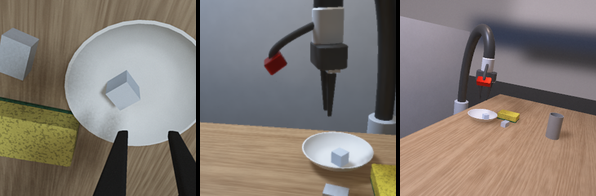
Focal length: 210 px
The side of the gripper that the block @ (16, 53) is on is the left.
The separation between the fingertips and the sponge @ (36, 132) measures 17 centimetres.
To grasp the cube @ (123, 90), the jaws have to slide left.
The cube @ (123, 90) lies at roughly 22 centimetres from the camera.
